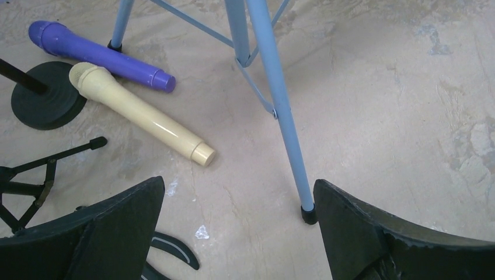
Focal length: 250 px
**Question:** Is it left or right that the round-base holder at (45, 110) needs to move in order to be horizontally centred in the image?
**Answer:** right

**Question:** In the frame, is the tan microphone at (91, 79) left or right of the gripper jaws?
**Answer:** left

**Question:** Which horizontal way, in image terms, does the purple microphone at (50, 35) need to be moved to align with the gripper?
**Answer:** right

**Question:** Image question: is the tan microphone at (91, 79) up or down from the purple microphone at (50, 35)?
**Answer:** down

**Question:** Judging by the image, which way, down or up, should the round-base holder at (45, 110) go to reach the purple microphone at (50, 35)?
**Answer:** up

